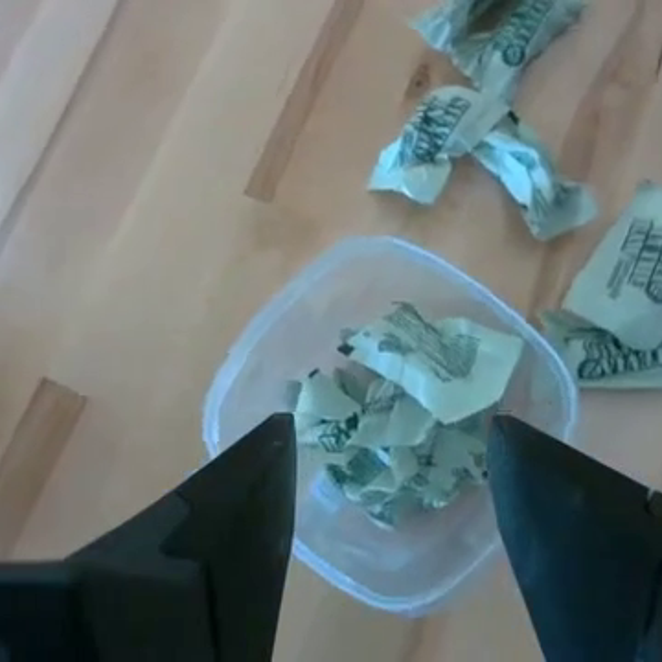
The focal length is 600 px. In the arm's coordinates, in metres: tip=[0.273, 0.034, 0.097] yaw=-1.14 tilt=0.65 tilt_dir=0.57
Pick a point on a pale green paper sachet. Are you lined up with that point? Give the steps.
Pale green paper sachet: pixel (558, 203)
Going straight down, the gripper lands at: (400, 467)
Offset right in the image ~ 0.056 m
Offset up in the image ~ 0.089 m
Image right, in the arm's axes = (cos(yaw), sin(yaw)) = (cos(-1.14), sin(-1.14)) = (0.418, -0.909)
Image up, in the arm's axes = (-sin(yaw), cos(yaw)) = (0.909, 0.418)
Move = offset right * image right + offset up * image up = 0.056 * (0.418, -0.909) + 0.089 * (0.909, 0.418) = (0.104, -0.014) m
New position = tip + move = (0.273, 0.034) + (0.104, -0.014) = (0.377, 0.020) m
Length of the move = sqrt(0.104**2 + (-0.014)**2) = 0.105 m
Lined up (within 0.02 m)? 0.105 >= 0.02, so no
